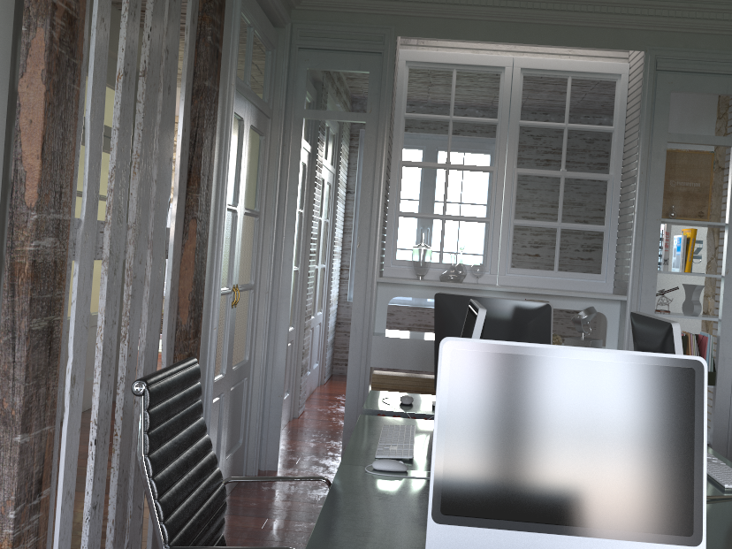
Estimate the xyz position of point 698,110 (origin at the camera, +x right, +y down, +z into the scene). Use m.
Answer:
(2.44, -1.20, 5.63)

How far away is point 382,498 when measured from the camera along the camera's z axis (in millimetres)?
2024

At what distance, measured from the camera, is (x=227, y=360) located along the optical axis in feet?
13.1

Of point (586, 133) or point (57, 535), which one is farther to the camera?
point (586, 133)

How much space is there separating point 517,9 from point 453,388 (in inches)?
143

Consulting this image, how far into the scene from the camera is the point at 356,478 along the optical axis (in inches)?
85.8

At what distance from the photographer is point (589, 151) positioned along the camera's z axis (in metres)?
4.93

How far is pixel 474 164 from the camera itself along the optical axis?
16.4 feet

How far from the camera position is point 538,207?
497 centimetres

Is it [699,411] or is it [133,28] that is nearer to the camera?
[699,411]

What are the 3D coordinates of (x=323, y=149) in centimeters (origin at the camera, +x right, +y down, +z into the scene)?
(-35, -103, 645)

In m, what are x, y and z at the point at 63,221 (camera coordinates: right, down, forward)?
(-0.76, -0.13, 1.99)

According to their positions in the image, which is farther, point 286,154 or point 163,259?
point 286,154

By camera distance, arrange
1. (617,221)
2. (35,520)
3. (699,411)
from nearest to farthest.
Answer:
(699,411) → (35,520) → (617,221)

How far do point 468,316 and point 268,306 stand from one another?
2.14 meters

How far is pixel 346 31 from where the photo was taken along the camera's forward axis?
183 inches

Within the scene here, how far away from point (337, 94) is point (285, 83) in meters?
0.33

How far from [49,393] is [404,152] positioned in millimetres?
3379

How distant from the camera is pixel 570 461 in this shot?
139cm

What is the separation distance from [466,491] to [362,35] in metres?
3.75

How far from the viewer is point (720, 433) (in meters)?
4.56

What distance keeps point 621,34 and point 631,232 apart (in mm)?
1175

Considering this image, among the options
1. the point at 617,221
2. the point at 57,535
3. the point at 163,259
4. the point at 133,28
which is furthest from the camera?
the point at 617,221
